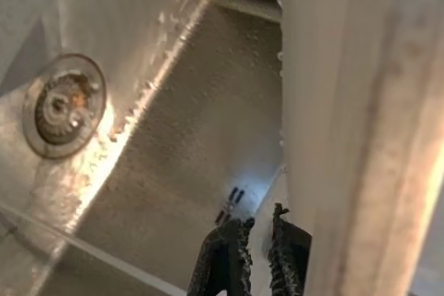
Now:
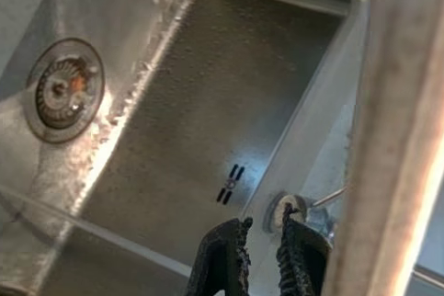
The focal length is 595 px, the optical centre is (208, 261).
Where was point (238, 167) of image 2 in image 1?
[238, 190]
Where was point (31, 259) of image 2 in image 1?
[24, 276]
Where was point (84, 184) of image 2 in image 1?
[80, 201]
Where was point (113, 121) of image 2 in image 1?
[113, 139]
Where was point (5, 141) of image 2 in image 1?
[1, 154]
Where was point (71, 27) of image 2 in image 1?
[73, 42]
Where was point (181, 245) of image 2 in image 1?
[176, 267]
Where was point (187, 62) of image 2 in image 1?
[190, 82]
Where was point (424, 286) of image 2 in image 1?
out of view
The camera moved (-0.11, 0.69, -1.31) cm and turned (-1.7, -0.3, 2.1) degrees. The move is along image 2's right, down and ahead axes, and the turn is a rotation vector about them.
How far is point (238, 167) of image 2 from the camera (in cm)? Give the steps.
Same point in image 1: (238, 190)
Lens distortion: small
Without the rotation = (238, 190) rotated by (1.7, 0.3, -2.1) degrees = (238, 171)
Disparity in y = 171 - 167 = 4 px, too small to triangulate
Depth by eye ≈ 70.9 cm
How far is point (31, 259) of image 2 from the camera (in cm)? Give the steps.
Same point in image 1: (24, 276)
Lens distortion: small
Without the rotation = (24, 276) rotated by (1.7, 0.3, -2.1) degrees = (28, 265)
Disparity in y = 265 - 259 = 6 px, too small to triangulate
Depth by eye ≈ 71.1 cm
